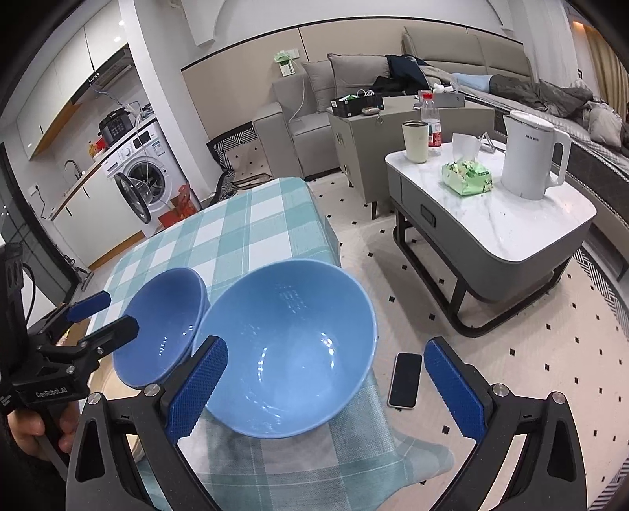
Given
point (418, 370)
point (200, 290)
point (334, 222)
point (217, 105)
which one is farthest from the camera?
point (217, 105)

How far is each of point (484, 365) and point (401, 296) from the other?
0.365 metres

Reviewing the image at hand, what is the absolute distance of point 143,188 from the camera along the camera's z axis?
121.9 cm

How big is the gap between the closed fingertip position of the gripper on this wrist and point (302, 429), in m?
0.068

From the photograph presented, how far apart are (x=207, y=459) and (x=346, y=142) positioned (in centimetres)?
107.7

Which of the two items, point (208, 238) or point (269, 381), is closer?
point (269, 381)

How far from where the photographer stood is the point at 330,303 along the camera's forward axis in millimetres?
232

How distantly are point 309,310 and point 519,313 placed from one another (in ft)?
2.517

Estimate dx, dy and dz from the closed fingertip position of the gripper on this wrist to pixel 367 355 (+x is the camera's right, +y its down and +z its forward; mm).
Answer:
(29, 22, 33)

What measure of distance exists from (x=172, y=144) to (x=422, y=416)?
6.543ft

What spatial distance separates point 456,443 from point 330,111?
1.354 metres

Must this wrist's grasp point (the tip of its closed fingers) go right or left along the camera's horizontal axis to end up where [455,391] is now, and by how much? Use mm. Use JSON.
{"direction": "right", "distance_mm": 49}

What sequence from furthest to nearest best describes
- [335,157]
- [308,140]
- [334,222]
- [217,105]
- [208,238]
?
[217,105] > [335,157] > [308,140] > [334,222] > [208,238]

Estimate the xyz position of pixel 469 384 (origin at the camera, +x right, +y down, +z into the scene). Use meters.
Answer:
(0.051, 0.040, 0.068)

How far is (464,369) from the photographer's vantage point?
7.6cm

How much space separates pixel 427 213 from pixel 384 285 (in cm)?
31.8

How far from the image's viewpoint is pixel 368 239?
1.009m

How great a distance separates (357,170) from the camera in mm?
914

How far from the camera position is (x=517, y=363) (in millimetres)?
515

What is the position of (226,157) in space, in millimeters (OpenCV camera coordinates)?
(-912, -1049, 1902)

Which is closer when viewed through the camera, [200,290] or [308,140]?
[200,290]

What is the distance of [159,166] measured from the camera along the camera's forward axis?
131.4 cm

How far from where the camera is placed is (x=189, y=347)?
0.640 feet

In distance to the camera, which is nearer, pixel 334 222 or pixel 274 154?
pixel 334 222

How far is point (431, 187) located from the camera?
57.2cm

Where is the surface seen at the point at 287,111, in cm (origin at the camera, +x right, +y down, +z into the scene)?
(-30.7, -129.4, 161.9)

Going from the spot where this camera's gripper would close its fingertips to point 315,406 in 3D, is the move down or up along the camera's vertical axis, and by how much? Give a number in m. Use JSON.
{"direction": "down", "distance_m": 0.085}
